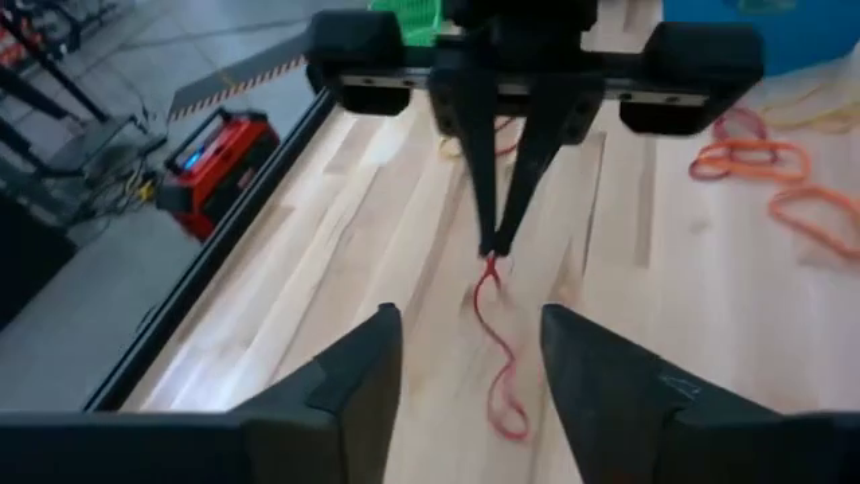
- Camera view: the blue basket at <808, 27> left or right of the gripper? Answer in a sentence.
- In this image, the blue basket at <808, 27> sits on the gripper's right.
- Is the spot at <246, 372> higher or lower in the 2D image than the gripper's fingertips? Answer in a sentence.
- The spot at <246, 372> is lower in the 2D image.
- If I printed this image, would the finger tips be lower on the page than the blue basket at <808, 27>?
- Yes.
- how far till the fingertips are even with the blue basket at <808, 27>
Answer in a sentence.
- Projected onto the approach axis, the distance from the fingertips to the blue basket at <808, 27> comes to 30cm.
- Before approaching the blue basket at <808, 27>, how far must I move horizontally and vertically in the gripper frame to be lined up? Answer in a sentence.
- To line the gripper up with the blue basket at <808, 27> in its own frame, it should move 30cm right and 10cm up.
